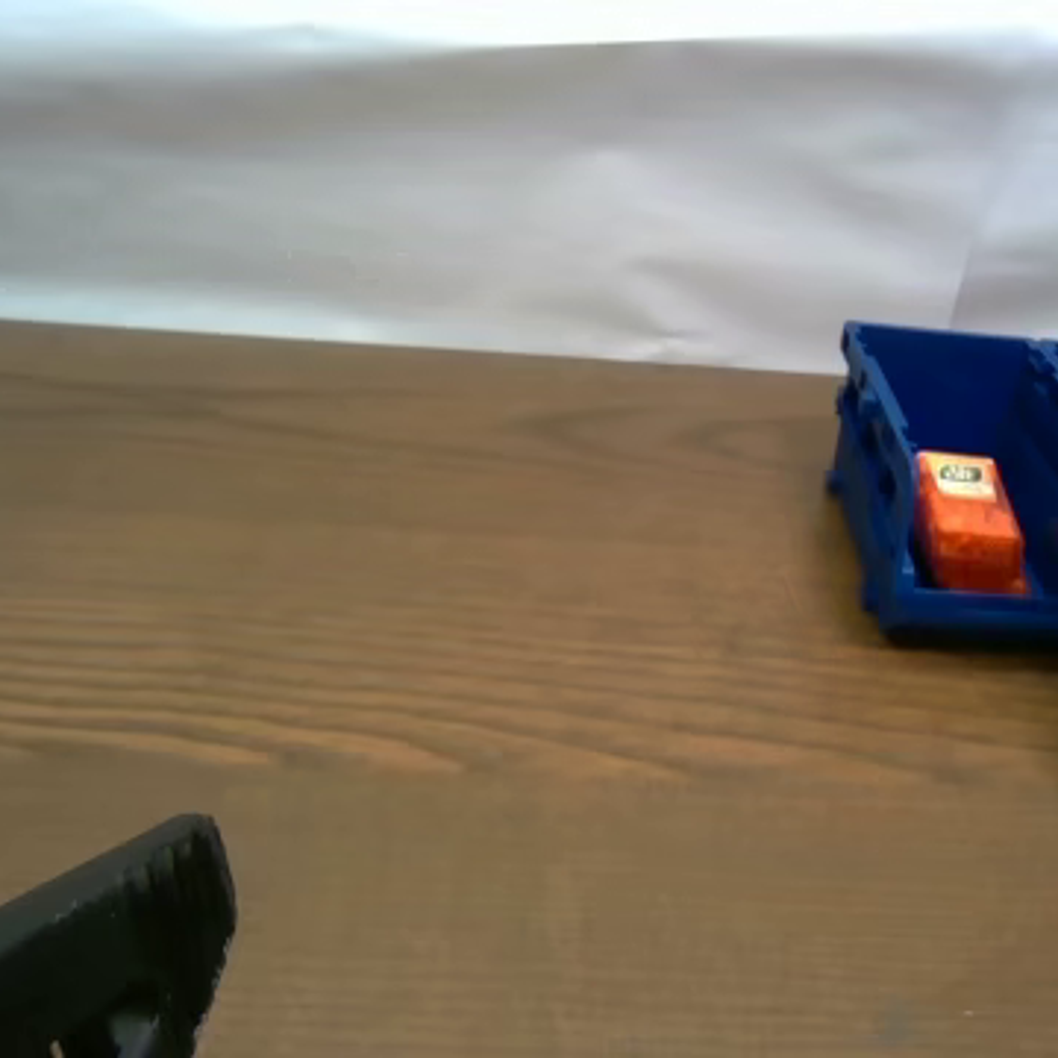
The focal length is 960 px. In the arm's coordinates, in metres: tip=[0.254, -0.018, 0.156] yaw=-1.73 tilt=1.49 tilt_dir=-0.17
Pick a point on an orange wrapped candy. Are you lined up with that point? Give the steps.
Orange wrapped candy: at (968, 515)
Where the gripper would land if lowered straight down: below the picture
Error right in the picture ≈ 0.117 m
Error up in the picture ≈ 0.287 m
Picture right, in the arm's axes = (cos(yaw), sin(yaw)) = (cos(-1.73), sin(-1.73)) = (-0.159, -0.987)
Picture up, in the arm's axes = (-sin(yaw), cos(yaw)) = (0.987, -0.159)
Move = error right × picture right + error up × picture up = 0.117 × (-0.159, -0.987) + 0.287 × (0.987, -0.159) = (0.265, -0.161) m
Target = tip + move = (0.254, -0.018) + (0.265, -0.161) = (0.519, -0.179) m
Distance to move = √(0.265² + (-0.161)²) = 0.310 m
Lined up (within 0.02 m)? 0.310 ≥ 0.02, so no
